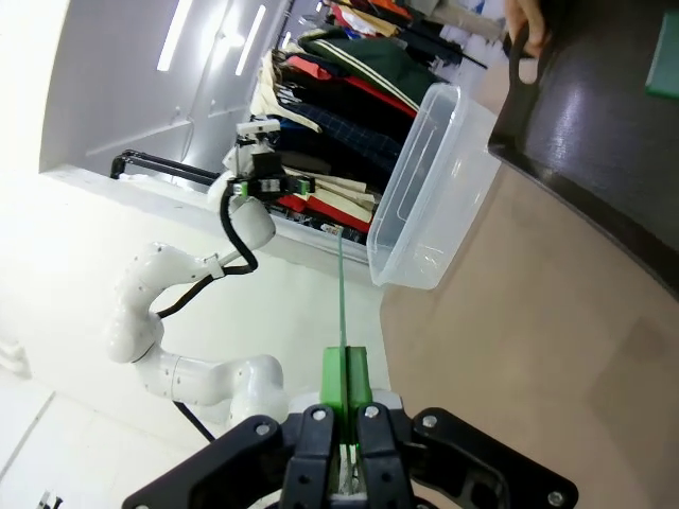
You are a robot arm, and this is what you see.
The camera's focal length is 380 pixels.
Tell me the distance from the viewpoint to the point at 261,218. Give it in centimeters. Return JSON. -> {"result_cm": 80.7}
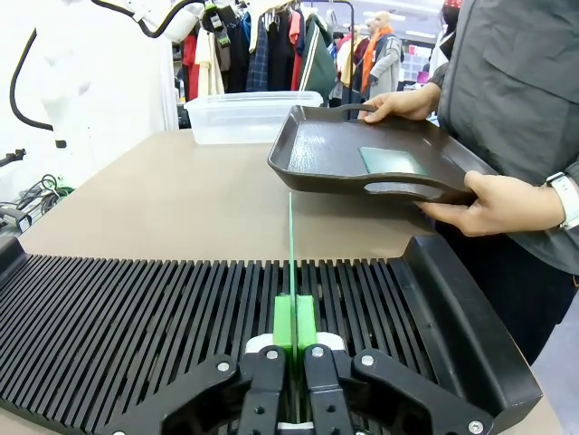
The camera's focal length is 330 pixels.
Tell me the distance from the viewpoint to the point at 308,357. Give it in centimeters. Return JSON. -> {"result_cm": 11.3}
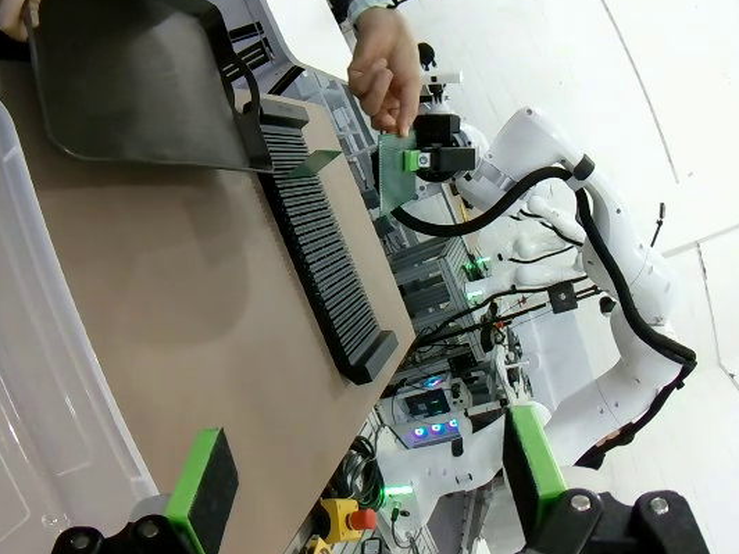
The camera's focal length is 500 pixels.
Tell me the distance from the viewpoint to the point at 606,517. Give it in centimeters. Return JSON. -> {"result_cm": 10.3}
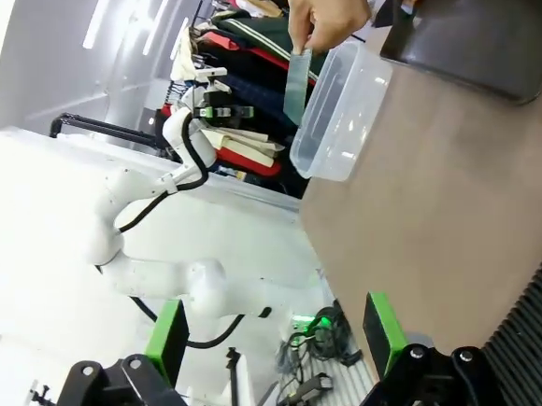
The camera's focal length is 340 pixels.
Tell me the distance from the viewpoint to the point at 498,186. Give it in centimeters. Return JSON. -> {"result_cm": 35.0}
